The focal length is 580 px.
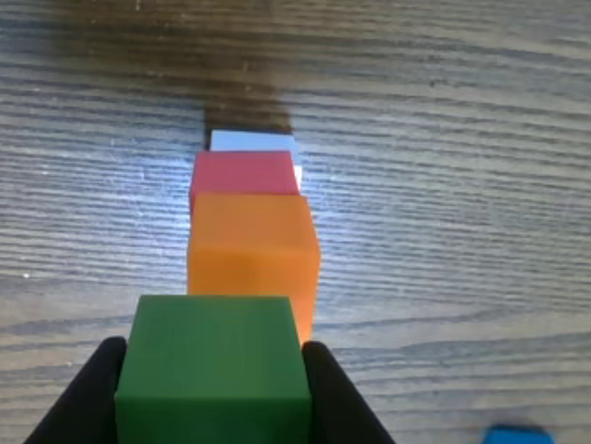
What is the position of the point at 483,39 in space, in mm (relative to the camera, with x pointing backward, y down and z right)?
(-176, -53, 54)

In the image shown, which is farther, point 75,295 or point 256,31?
point 75,295

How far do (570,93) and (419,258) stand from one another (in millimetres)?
69

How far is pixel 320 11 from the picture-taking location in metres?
0.167

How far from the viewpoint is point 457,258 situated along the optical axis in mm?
210

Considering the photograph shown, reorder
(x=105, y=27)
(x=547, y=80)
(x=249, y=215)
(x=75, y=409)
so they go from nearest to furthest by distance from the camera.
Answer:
1. (x=75, y=409)
2. (x=249, y=215)
3. (x=105, y=27)
4. (x=547, y=80)

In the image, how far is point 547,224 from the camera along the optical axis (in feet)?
0.678

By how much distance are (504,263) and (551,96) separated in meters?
0.059

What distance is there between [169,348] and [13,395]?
17.2cm

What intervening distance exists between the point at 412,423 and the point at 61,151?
172 mm

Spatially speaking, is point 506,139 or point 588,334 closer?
point 506,139

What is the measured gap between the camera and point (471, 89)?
182 millimetres

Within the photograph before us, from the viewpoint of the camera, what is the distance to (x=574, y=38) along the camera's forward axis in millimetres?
179

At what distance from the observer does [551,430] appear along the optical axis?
25.1 centimetres

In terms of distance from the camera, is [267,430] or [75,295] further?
[75,295]

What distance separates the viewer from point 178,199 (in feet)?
0.620

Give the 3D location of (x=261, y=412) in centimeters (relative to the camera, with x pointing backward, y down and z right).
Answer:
(-7.9, 2.6, -0.5)

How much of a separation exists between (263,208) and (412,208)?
0.086 m

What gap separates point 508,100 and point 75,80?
13.2cm

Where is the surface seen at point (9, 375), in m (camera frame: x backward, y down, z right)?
(-0.216, 0.060, -0.112)

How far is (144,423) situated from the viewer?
7.7 cm

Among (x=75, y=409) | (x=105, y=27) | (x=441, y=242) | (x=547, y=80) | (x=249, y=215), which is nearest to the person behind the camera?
(x=75, y=409)

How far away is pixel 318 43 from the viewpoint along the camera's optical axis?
0.171 metres
